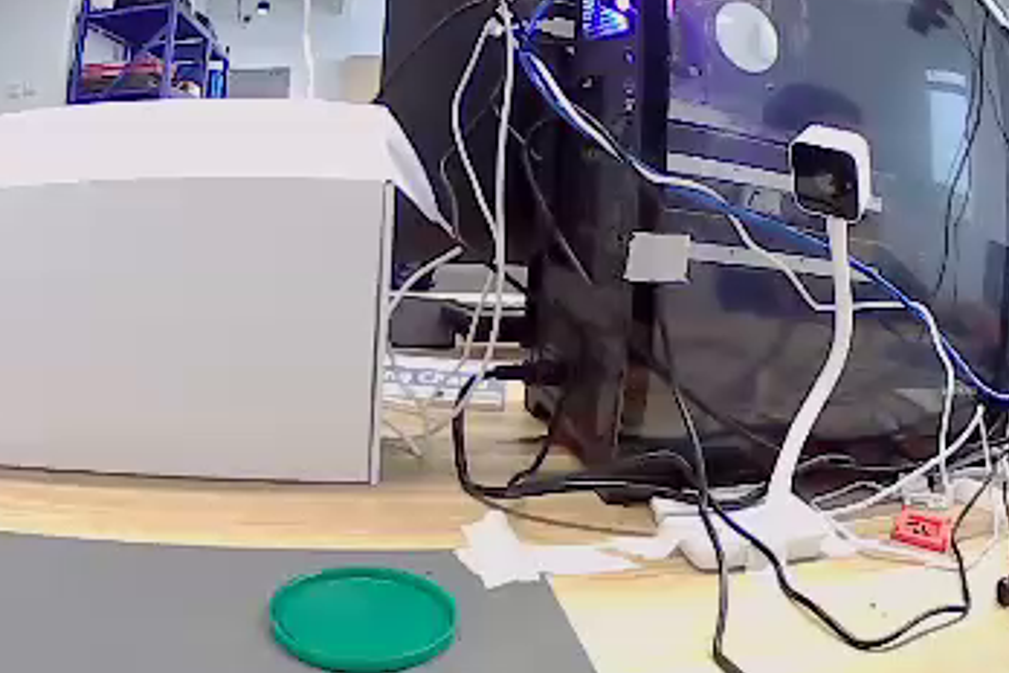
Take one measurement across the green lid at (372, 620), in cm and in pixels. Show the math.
Real size ≈ 8.5 cm
Endpoints: (271, 620), (456, 620)
Apparent size = 456 - 271 = 185 px
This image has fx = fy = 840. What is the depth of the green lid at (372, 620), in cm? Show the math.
Distance from the camera = focal length × real size / apparent size = 840 × 8.5 / 185 = 38.6 cm
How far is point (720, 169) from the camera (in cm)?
47.5
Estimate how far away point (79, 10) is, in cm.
366.1
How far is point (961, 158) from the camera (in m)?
0.500
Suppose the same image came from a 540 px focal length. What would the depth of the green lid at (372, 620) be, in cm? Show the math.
Distance from the camera = focal length × real size / apparent size = 540 × 8.5 / 185 = 24.8 cm
